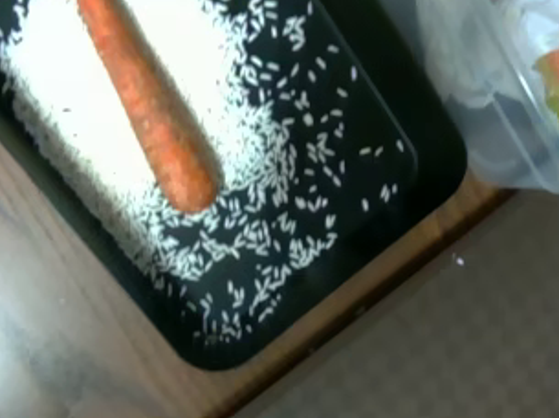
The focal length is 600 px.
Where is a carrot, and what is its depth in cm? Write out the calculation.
Position in the image: (165, 127)
Edge pixels: (119, 95), (163, 73)
Size in pixels = √((163 - 119)² + (95 - 73)²) = 49 px
Physical size ≈ 2.4 cm
Distance from the camera = focal length × physical size / size in pixels = 600 × 2.4 / 49 = 29.4 cm
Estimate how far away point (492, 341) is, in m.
0.380
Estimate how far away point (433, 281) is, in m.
0.362
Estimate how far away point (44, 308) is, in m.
0.312
